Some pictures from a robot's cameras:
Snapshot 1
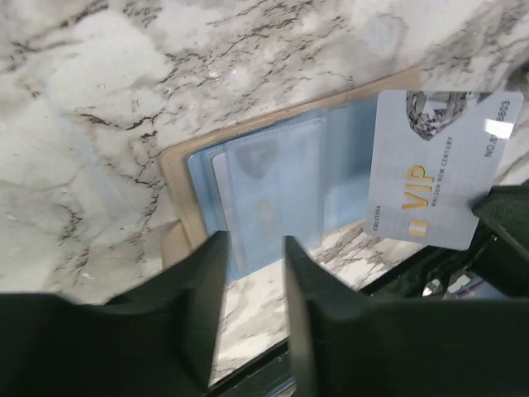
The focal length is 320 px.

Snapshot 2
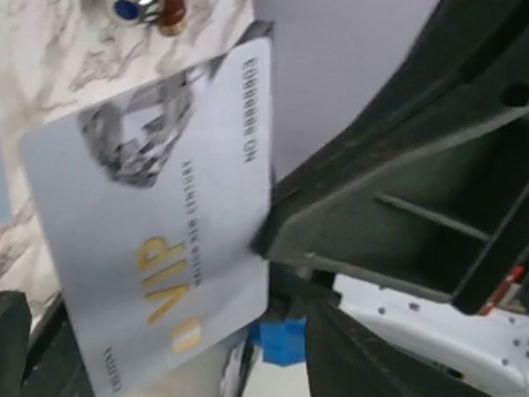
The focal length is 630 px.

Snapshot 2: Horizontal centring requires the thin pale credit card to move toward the right.
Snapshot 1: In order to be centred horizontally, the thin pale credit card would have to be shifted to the left.
